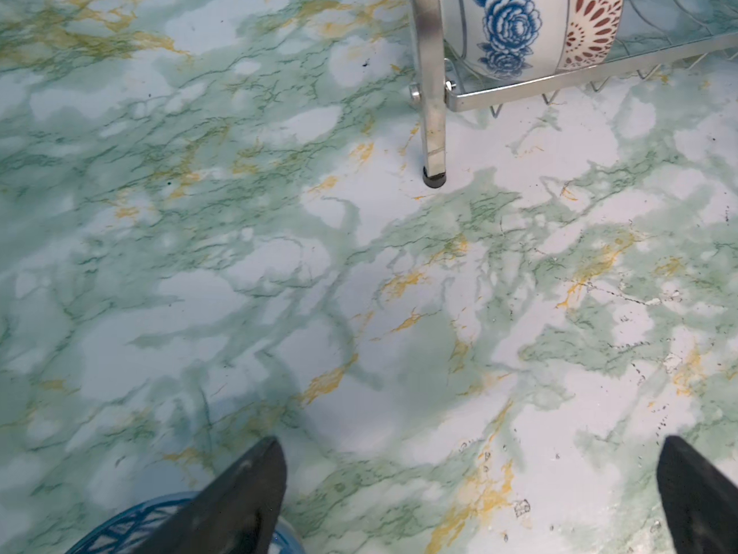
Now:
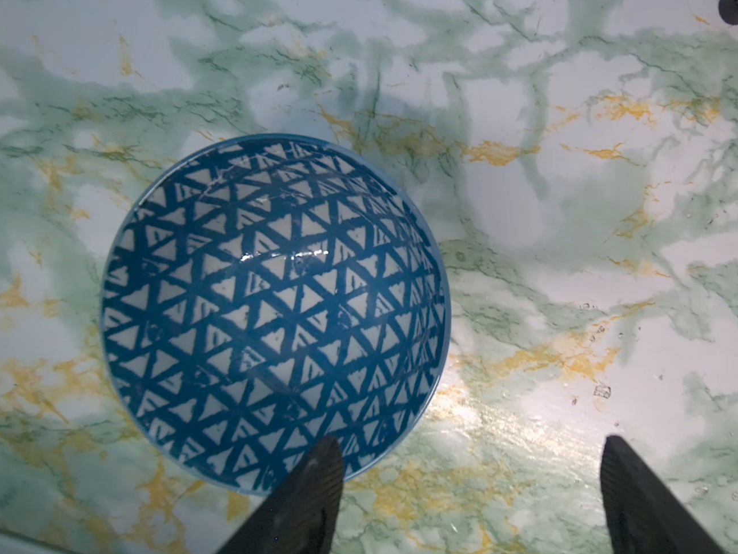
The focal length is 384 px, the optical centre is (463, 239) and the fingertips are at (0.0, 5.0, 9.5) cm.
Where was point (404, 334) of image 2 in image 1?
out of view
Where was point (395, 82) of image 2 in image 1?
[218, 387]
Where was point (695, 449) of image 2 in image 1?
[624, 494]
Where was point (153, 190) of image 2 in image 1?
out of view
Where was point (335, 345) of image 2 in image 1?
out of view
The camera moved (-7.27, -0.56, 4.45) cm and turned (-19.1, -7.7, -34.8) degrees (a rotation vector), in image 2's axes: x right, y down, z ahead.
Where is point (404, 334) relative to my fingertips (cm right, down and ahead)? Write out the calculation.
In image 1: out of view, so can't triangulate
Depth by eye ≈ 17.0 cm
Right of the camera ≈ -2.6 cm
Down from the camera ≈ 4.0 cm
Offset = (right, down, depth) − fingertips = (-2.6, 4.0, 17.0) − (0.0, 5.0, 9.5) = (-2.6, -1.0, 7.5) cm
If I closed now, would that point be between the fingertips? no
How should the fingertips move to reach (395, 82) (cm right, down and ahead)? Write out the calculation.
In image 1: (218, 387)
Lens distortion: small
Without the rotation = (218, 387) rotated by (19.1, 7.7, 34.8) degrees = (284, 119)
Disparity in x = 284 − 395 = -111 px
Pixels from centre = 284 − 463 = -179 px
Depth = (focal length × move right − pixels from centre × move ahead) / disparity = (384 × (-7.27) − (-179) × 4.45) / (-111) = (-2791.68 − (-796.55)) / (-111) = -1995.13 / (-111) = 18.0 cm
Right of the camera ≈ -3.2 cm
Down from the camera ≈ -6.9 cm
Offset = (right, down, depth) − fingertips = (-3.2, -6.9, 18.0) − (0.0, 5.0, 9.5) = (-3.2, -11.9, 8.5) cm
If I closed now, would that point be between the fingertips? no
